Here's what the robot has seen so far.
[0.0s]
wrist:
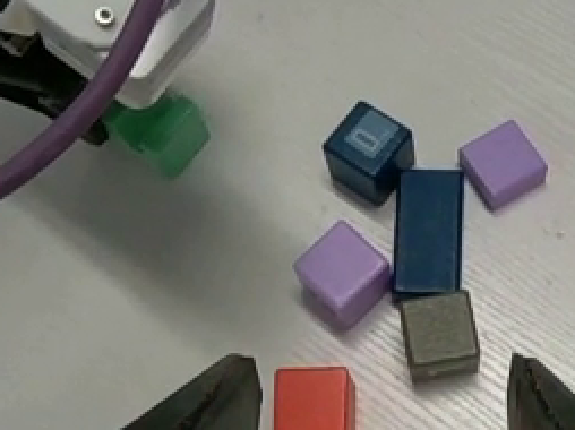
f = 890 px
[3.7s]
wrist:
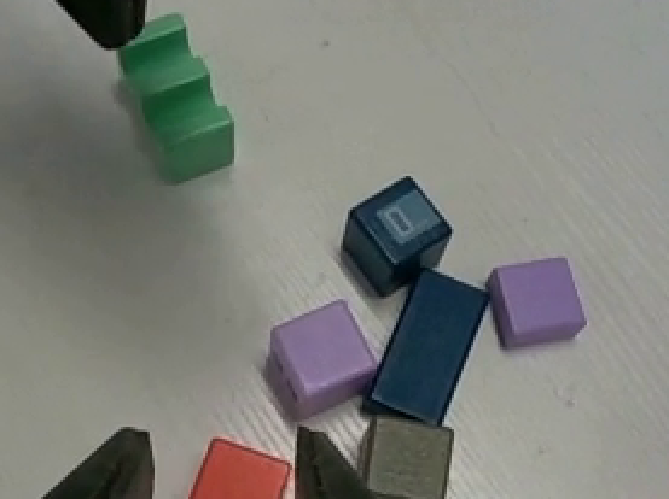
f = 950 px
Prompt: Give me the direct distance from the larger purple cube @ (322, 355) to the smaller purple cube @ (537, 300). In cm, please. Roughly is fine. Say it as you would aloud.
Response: Nine centimetres

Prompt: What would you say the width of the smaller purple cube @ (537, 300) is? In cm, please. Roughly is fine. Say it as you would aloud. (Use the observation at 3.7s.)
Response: Three centimetres

